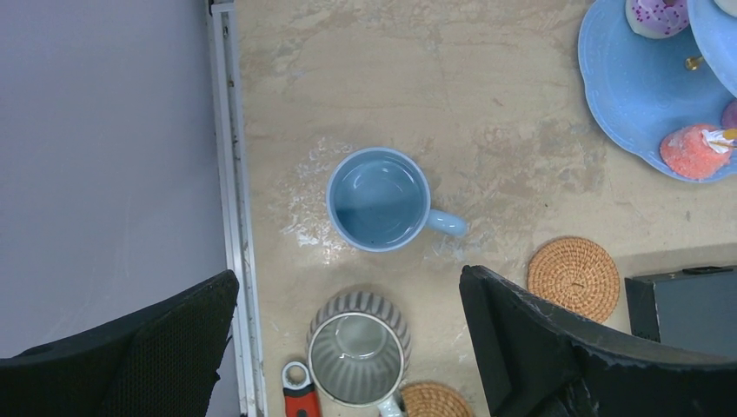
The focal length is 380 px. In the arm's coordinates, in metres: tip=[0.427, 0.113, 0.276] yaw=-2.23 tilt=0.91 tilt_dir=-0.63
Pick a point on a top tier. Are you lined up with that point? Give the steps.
Top tier: at (713, 23)
Where the gripper would land if it went straight down: (375, 253)
Gap right in the image ≈ 0.268 m
Gap up in the image ≈ 0.183 m
Image right, in the arm's axes = (cos(yaw), sin(yaw)) = (cos(-2.23), sin(-2.23)) = (-0.612, -0.790)
Image up, in the arm's axes = (-sin(yaw), cos(yaw)) = (0.790, -0.612)
Move = gap right * image right + gap up * image up = 0.268 * (-0.612, -0.790) + 0.183 * (0.790, -0.612) = (-0.019, -0.324) m
Goal = tip + move = (0.427, 0.113) + (-0.019, -0.324) = (0.408, -0.211) m
Length of the move = sqrt((-0.019)^2 + (-0.324)^2) = 0.325 m
Lined up (within 0.02 m)? 0.325 >= 0.02, so no
